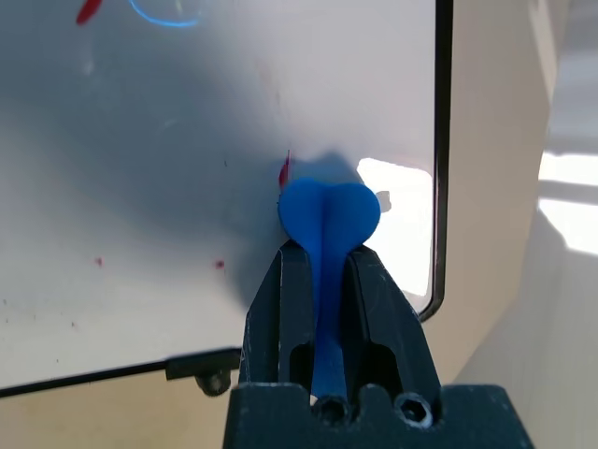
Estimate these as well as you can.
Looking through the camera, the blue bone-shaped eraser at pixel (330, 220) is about 4 inches away.
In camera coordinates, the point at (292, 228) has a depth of 4 inches.
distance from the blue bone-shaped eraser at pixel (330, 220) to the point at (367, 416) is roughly 2 inches
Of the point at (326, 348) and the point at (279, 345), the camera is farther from the point at (326, 348).
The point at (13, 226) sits 4 inches from the camera.
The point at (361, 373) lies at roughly 3 inches from the camera.
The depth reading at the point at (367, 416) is 2 inches.
